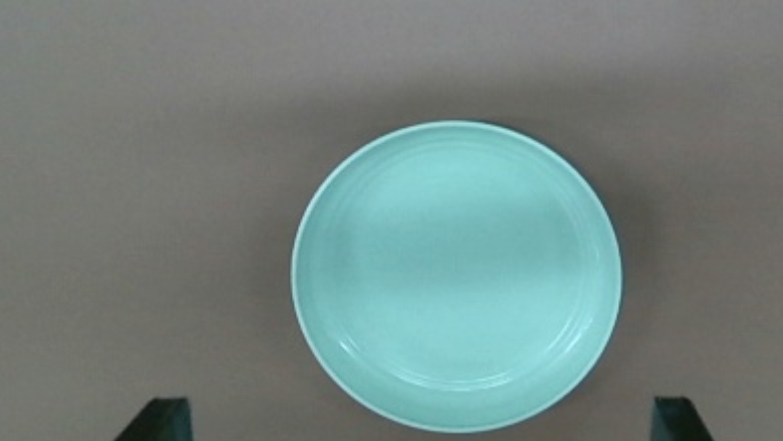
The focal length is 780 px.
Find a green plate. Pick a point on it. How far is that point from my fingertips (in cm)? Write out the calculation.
Where the fingertips would meet: pixel (424, 414), depth ≈ 16.4 cm
Green plate: pixel (459, 267), depth ≈ 48.5 cm
Forward = object depth - fingertip depth = 48.5 - 16.4 = 32.1 cm
Right of the fingertips ≈ 0.2 cm
Down from the fingertips ≈ 2.9 cm
Total distance = sqrt(forward^2 + right^2 + down^2) = sqrt(32.1^2 + 0.2^2 + 2.9^2) = 32.2 cm
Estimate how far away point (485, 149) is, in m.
0.469
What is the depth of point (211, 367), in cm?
50.5
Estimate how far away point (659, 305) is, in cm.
49.3
